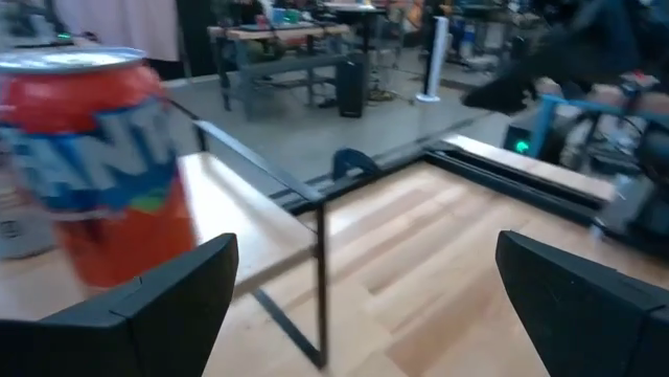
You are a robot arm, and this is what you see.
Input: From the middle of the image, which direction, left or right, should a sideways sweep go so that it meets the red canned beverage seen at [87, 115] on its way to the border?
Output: left
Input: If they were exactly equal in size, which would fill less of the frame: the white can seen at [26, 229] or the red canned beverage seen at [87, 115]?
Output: the white can
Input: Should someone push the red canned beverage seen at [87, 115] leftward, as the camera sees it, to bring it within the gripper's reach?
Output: no
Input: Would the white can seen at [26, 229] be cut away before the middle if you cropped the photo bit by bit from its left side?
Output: yes
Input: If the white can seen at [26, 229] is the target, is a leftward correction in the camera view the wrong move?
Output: no
